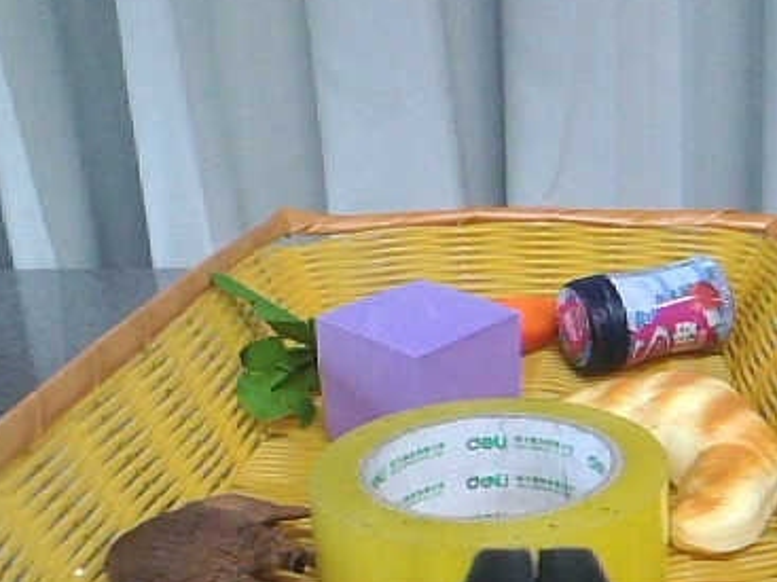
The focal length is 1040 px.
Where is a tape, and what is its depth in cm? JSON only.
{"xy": [430, 485], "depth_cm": 35.1}
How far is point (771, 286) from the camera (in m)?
0.51
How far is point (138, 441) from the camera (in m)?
0.36
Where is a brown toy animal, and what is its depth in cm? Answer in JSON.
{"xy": [214, 544], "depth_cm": 31.0}
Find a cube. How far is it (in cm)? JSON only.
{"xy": [418, 343], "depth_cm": 39.4}
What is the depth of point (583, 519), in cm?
27.8
